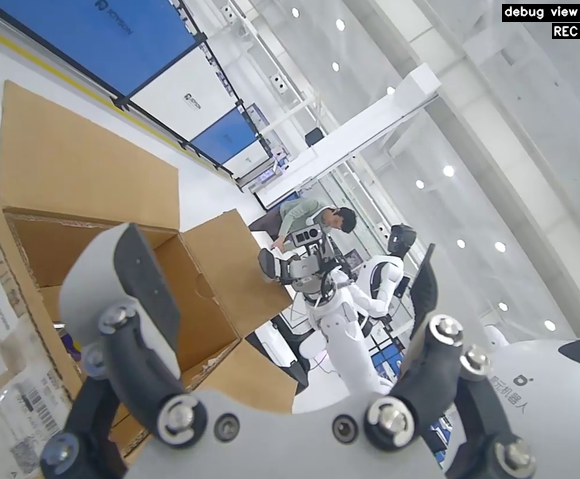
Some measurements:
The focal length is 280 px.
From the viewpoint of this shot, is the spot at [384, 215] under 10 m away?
Yep.
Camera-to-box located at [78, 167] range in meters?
0.31 m.
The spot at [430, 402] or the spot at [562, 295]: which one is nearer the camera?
The spot at [430, 402].
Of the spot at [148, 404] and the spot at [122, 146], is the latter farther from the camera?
Yep.
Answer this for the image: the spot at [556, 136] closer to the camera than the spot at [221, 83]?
Nope.
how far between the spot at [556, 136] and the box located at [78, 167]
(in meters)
6.10 m.
